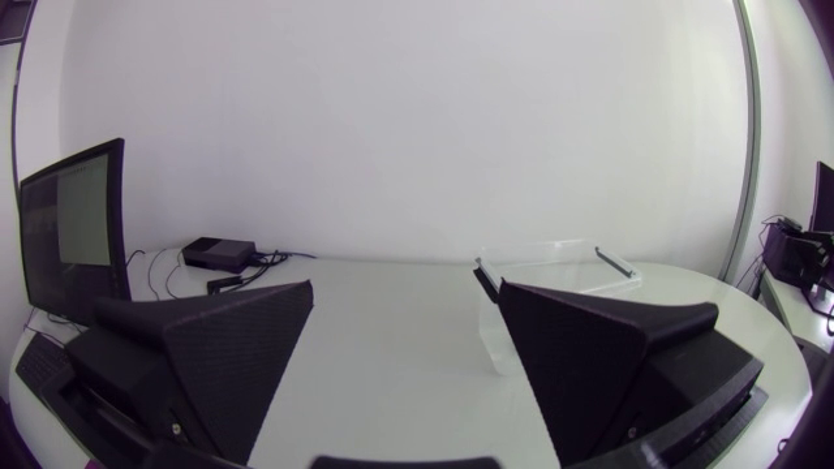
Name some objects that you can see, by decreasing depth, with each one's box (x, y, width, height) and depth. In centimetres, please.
- black cable: [225, 250, 66, 42]; 84.4 cm
- black power adapter box: [182, 237, 73, 37]; 73.1 cm
- clear plastic box: [476, 240, 165, 135]; 55.0 cm

